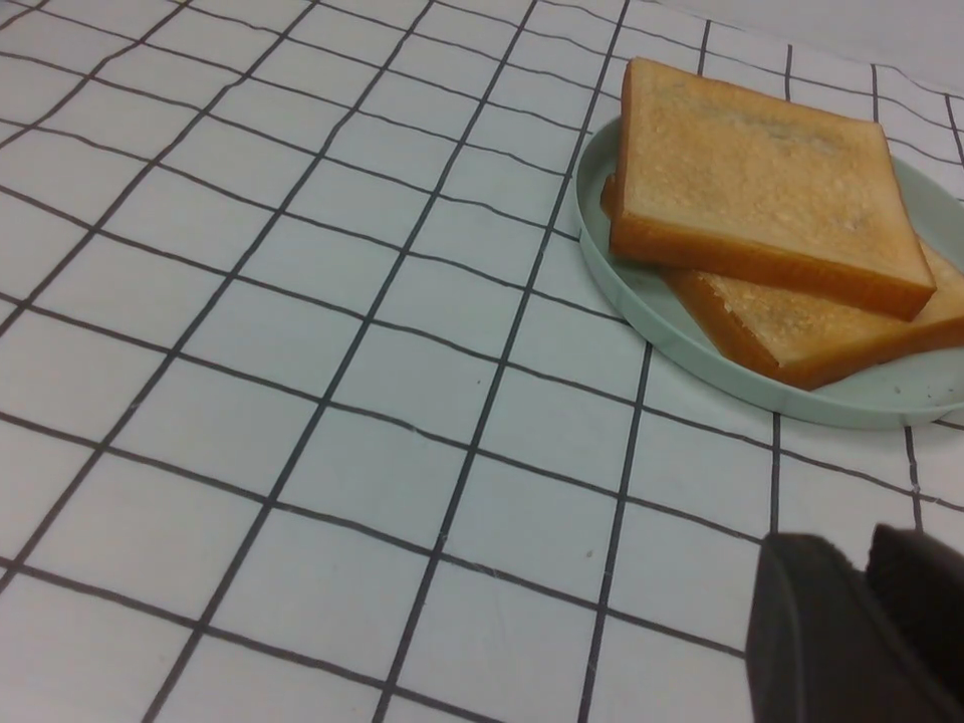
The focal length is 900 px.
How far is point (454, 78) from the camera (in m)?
0.411
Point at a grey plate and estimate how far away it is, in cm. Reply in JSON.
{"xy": [927, 385], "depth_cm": 32.9}
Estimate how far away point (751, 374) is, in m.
0.295
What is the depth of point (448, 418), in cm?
27.3
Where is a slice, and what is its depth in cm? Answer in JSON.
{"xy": [757, 184], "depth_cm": 33.6}
